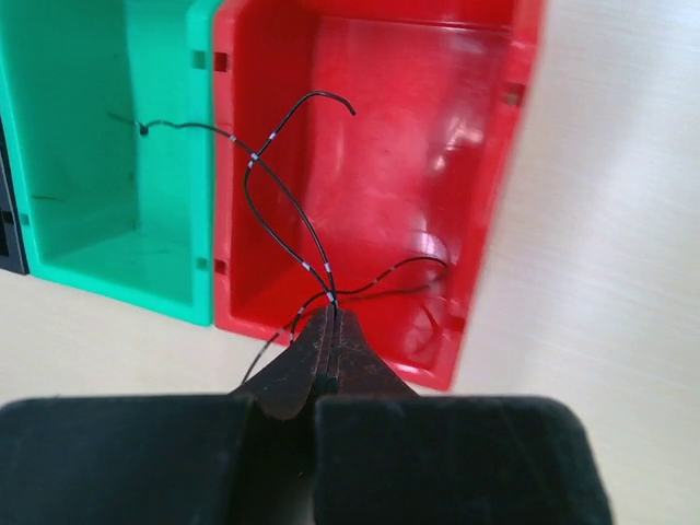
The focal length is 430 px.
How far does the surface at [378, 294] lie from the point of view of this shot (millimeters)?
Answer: The camera is 258 millimeters from the surface at [378, 294].
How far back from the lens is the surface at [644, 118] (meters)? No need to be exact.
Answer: The camera is 0.20 meters from the surface at [644, 118].
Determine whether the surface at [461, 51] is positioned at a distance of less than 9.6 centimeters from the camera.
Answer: Nope
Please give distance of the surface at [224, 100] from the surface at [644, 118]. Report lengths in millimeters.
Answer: 191 millimeters
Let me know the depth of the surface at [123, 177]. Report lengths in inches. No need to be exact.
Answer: 11 inches, roughly.
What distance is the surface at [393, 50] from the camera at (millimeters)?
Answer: It's roughly 220 millimeters from the lens.
